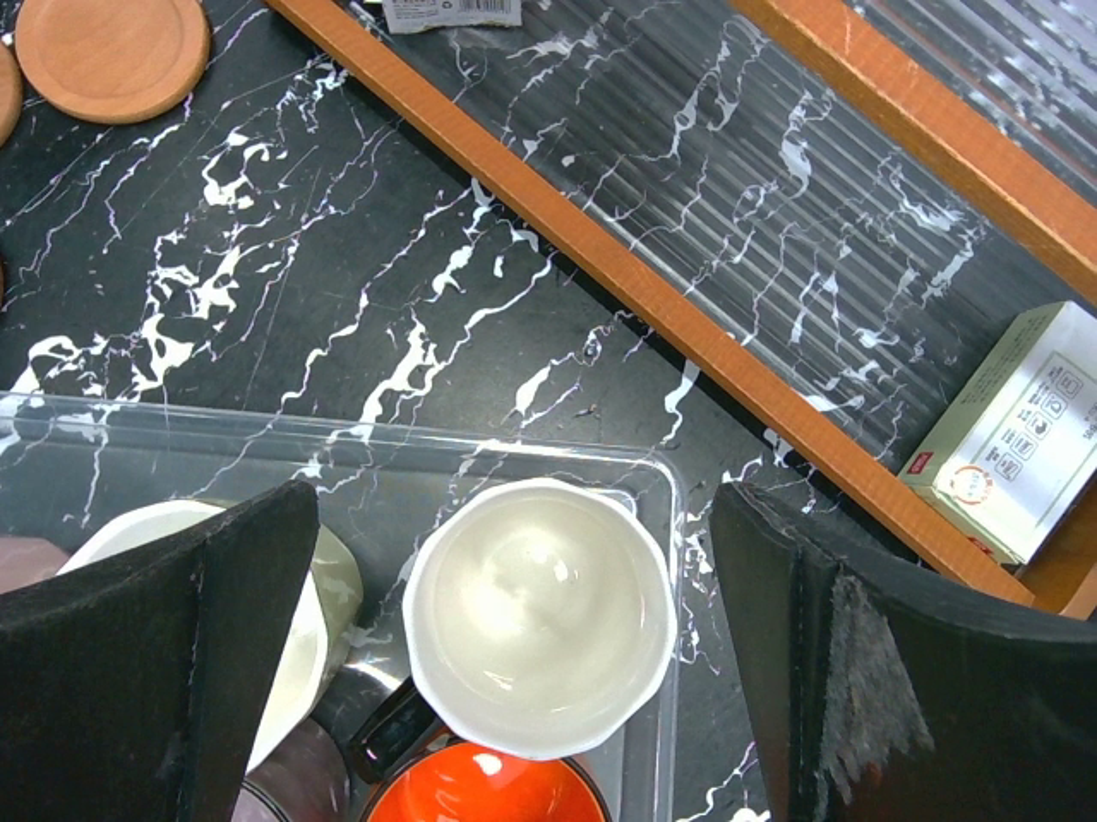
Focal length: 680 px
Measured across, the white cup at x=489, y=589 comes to 8.2 centimetres.
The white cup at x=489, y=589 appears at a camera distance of 22.3 centimetres.
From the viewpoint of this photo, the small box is 29.7 centimetres away.
